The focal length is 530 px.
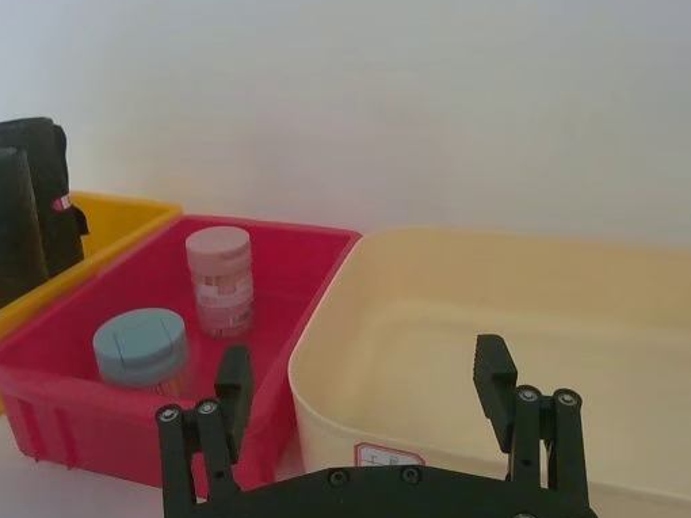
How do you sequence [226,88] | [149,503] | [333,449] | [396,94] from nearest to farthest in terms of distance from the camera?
[333,449] → [149,503] → [396,94] → [226,88]

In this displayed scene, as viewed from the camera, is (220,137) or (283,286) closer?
(283,286)

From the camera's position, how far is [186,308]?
0.469 meters

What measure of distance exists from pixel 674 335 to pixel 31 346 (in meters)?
0.470

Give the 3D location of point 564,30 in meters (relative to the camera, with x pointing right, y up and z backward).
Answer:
(0.173, 0.181, -0.413)

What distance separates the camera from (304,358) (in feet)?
0.985

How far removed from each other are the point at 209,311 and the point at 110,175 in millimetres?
292

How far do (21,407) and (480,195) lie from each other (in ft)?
1.286

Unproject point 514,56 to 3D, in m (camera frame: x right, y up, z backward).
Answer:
(0.139, 0.167, -0.432)

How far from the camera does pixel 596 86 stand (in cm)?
42.4

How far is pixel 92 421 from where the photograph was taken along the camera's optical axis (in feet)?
0.949

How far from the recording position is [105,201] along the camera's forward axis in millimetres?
534

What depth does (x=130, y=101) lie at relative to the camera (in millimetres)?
563

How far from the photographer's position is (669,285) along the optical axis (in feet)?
1.374

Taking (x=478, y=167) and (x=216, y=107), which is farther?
(x=216, y=107)

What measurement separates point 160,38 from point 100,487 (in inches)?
16.24

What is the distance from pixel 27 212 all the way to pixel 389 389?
0.284 meters

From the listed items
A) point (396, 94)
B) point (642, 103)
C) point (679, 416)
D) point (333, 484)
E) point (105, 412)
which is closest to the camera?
point (333, 484)

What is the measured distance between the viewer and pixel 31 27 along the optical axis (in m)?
0.558

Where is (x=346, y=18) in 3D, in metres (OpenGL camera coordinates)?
(0.001, 0.211, -0.458)

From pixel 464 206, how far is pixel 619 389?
20.6 cm

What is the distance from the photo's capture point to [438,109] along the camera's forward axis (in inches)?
18.52

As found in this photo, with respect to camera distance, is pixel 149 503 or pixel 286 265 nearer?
pixel 149 503
